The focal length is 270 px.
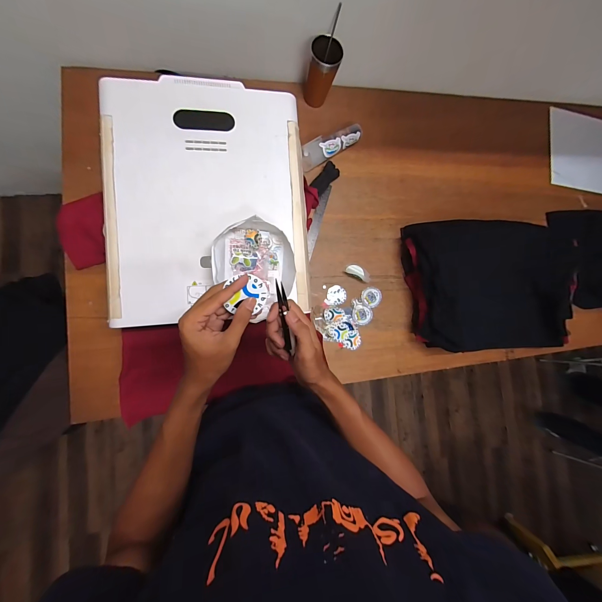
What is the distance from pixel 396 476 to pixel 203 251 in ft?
1.69

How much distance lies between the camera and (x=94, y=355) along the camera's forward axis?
25.48 inches

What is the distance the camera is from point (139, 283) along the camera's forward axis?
0.53 metres

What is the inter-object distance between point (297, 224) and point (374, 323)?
0.38m

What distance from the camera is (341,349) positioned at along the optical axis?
767 millimetres

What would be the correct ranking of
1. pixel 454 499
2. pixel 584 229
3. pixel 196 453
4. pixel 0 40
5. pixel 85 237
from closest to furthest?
pixel 196 453
pixel 85 237
pixel 584 229
pixel 0 40
pixel 454 499

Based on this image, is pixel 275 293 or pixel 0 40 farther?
pixel 0 40

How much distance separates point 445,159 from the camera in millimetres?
875

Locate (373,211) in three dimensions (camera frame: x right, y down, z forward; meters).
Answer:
(0.219, -0.270, 0.813)

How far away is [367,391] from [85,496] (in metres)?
1.50

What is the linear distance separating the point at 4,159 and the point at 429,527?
82.74 inches

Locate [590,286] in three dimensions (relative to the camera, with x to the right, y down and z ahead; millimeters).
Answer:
(1087, -56, 1011)

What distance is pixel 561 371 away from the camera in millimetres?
1816

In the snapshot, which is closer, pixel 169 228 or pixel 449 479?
pixel 169 228

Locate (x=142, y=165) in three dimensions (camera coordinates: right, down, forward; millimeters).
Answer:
(-317, -271, 541)

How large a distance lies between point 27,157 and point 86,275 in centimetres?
132.0

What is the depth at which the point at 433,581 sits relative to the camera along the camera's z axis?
0.743 feet

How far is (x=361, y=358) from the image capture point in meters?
0.78

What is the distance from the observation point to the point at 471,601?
213 millimetres

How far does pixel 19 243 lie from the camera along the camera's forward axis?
132.7 centimetres

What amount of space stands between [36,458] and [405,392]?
1879 mm

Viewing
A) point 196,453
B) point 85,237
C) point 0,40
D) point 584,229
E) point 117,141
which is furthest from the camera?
point 0,40
